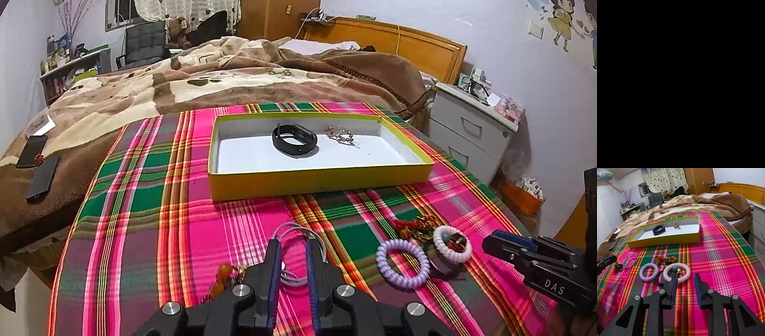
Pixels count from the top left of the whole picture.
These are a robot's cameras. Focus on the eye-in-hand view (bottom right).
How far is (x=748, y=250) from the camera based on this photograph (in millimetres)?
172

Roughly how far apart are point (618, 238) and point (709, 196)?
1.546 metres

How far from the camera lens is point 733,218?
549mm

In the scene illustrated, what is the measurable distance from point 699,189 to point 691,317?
221.7 cm

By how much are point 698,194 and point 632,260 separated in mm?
2088

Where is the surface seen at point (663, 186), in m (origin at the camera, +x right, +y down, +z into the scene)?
(-0.583, -2.087, 1.952)

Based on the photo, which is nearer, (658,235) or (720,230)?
(720,230)

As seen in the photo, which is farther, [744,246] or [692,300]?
[744,246]

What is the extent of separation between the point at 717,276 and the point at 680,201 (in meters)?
1.404

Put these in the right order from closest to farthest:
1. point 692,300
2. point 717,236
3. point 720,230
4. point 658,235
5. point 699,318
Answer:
point 699,318 < point 692,300 < point 717,236 < point 720,230 < point 658,235

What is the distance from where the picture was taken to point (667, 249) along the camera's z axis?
24.0 cm

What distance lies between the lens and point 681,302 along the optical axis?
12.1cm

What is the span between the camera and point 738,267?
0.145 metres

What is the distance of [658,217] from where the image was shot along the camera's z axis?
760 mm

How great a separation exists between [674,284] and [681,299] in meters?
0.061

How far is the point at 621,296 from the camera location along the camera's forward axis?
0.141 m

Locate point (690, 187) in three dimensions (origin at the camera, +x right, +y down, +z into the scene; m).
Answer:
(0.235, -1.865, 1.843)

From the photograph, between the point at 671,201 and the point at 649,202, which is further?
the point at 649,202

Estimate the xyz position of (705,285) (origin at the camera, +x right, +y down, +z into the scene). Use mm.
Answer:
(26, 37, 82)

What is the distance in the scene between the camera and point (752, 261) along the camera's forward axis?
144 millimetres

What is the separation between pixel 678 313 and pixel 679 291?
0.041 m

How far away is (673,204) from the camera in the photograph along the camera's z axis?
1200 millimetres

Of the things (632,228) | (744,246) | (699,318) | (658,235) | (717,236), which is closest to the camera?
(699,318)
